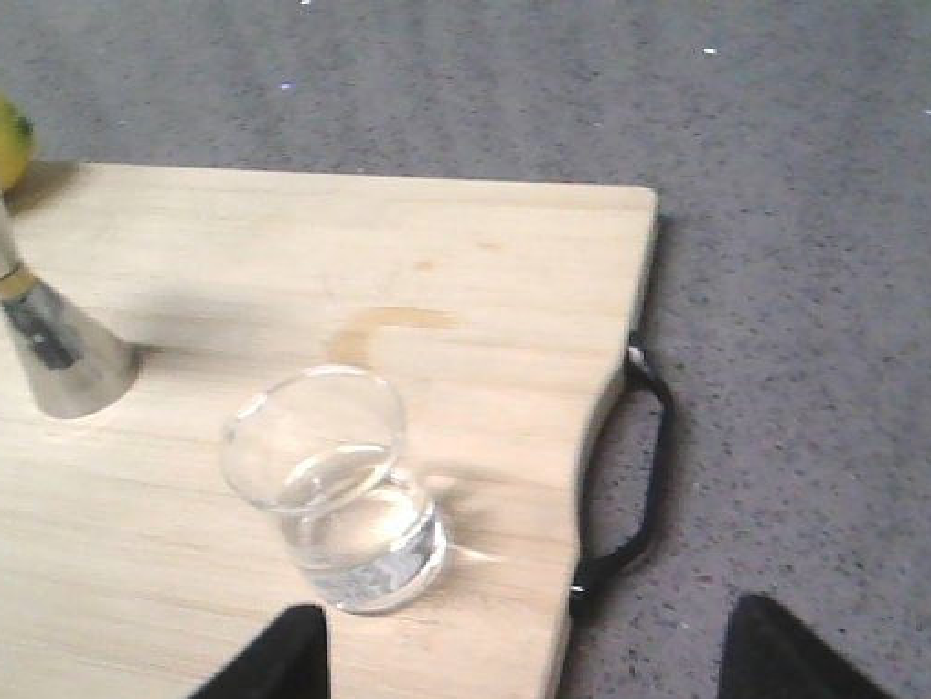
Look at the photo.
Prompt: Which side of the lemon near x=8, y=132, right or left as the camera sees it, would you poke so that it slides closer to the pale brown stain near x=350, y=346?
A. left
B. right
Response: A. left

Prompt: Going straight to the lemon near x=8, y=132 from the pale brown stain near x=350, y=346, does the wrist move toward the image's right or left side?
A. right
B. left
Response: B. left

